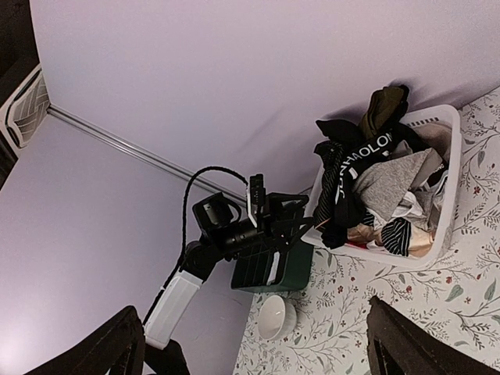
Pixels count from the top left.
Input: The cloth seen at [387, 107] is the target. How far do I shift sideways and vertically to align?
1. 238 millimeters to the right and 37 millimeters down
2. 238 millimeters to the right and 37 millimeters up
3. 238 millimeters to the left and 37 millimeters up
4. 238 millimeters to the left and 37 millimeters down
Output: 2
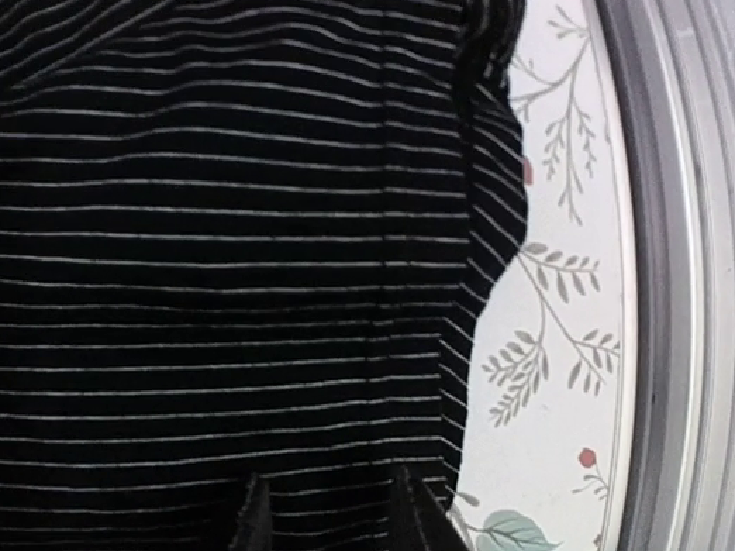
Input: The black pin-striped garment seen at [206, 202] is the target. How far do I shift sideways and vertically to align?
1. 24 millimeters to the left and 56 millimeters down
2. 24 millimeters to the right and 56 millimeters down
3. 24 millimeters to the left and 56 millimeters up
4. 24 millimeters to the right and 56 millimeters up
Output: 3
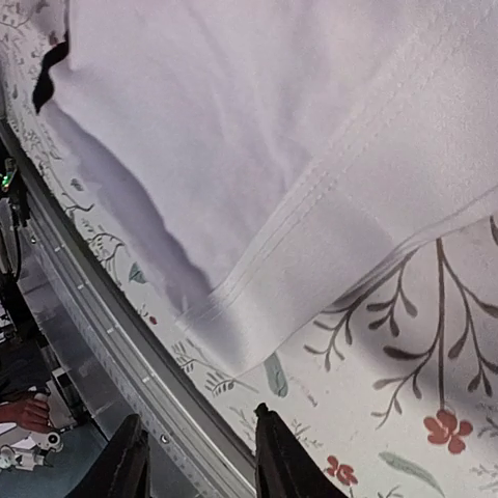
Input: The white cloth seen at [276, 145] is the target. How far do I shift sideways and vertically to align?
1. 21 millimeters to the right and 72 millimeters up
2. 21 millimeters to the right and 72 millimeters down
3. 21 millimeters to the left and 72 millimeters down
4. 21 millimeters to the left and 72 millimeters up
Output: 1
